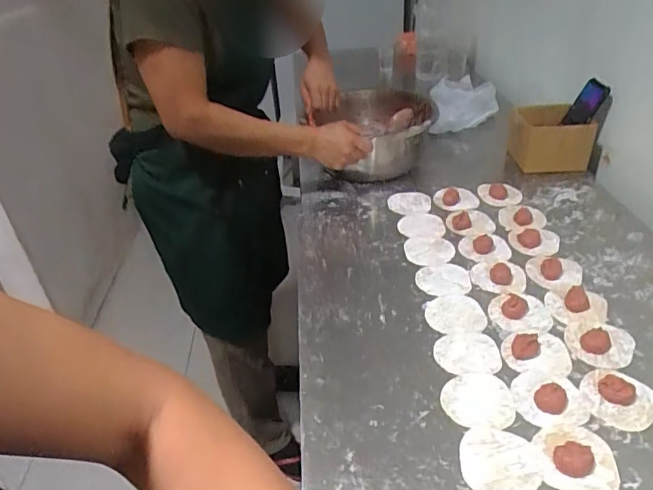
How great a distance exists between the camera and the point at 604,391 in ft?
1.88

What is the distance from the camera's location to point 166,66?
82.4cm

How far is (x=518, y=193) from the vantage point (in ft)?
3.07

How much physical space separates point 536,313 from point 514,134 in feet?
1.65

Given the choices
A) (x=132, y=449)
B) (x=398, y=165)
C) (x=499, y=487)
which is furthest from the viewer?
(x=398, y=165)

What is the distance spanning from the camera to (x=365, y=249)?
2.778 feet

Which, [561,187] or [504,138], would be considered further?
[504,138]

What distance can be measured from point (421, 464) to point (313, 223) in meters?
0.51

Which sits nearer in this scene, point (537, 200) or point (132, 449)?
point (132, 449)

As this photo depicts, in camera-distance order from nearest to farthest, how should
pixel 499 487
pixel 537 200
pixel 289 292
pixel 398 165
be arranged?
pixel 499 487, pixel 537 200, pixel 398 165, pixel 289 292

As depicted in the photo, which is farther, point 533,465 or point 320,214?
point 320,214

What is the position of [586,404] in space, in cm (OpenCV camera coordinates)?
(29.9, 18.4, 57.2)

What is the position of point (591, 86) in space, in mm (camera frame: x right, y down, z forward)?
(501, -301, 941)

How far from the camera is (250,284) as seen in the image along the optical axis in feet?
4.15

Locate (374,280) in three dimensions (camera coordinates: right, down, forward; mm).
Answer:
(74, 54, 771)

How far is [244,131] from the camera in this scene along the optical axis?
0.96 m

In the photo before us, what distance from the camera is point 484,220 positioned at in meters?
0.89

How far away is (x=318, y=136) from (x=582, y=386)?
60.7cm

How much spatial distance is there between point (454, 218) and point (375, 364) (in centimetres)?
36.3

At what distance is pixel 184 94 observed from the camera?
85.9cm

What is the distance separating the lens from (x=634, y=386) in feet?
1.88

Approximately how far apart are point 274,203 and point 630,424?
85.9 cm

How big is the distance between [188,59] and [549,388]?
697mm
